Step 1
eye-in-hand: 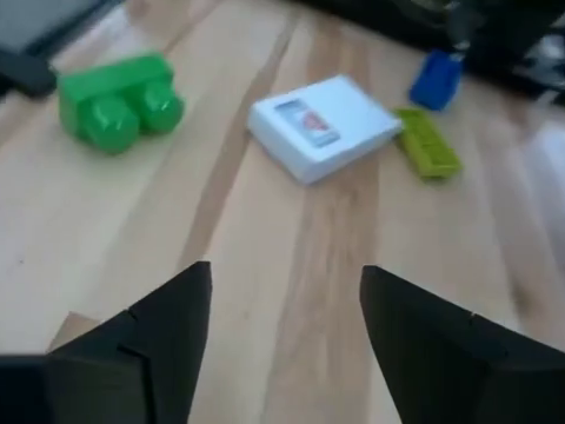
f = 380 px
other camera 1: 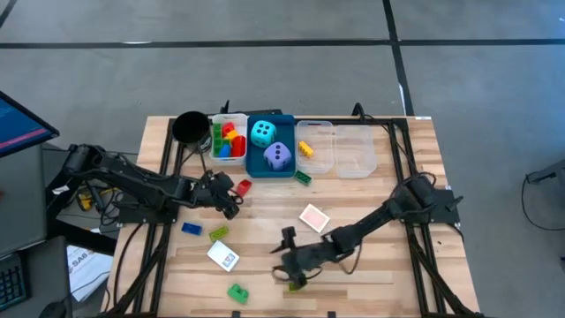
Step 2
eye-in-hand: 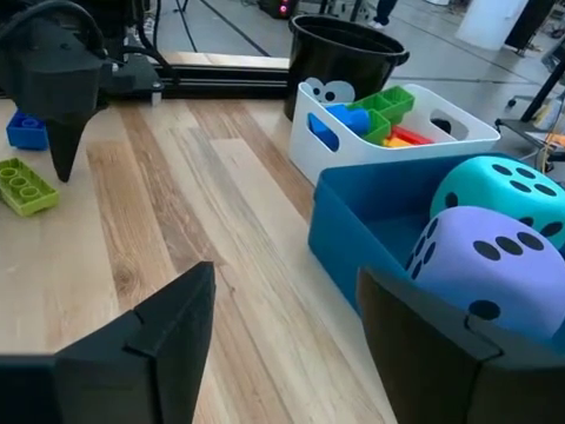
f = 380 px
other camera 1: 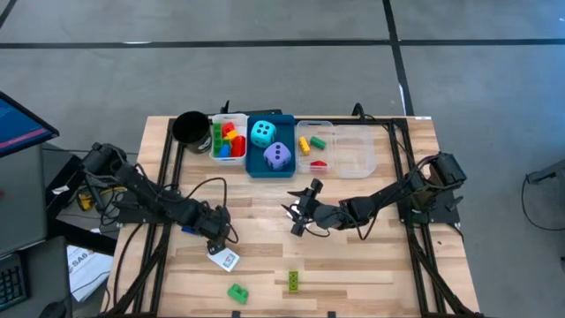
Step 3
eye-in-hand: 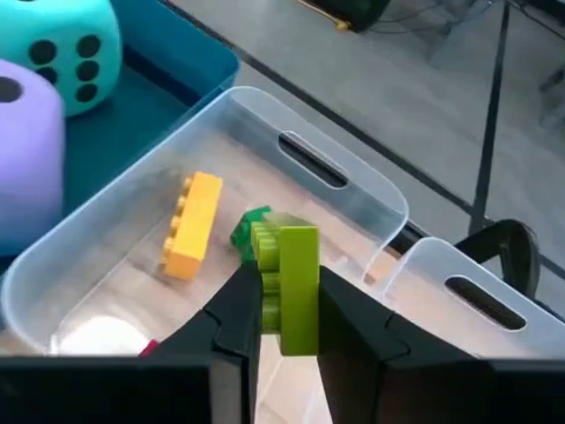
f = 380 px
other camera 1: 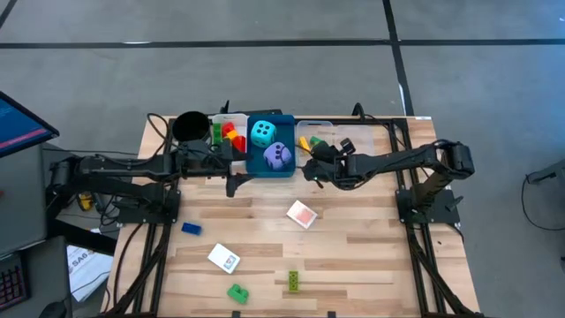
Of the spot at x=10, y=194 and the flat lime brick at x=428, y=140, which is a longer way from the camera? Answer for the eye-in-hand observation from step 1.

the flat lime brick at x=428, y=140

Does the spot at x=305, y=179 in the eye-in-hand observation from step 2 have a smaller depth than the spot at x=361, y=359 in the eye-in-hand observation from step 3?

no

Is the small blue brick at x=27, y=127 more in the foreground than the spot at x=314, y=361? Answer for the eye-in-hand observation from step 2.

no

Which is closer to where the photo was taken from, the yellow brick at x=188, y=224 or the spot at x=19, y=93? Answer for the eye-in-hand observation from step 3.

the spot at x=19, y=93

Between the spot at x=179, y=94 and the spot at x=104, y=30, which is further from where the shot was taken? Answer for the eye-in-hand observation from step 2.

the spot at x=179, y=94

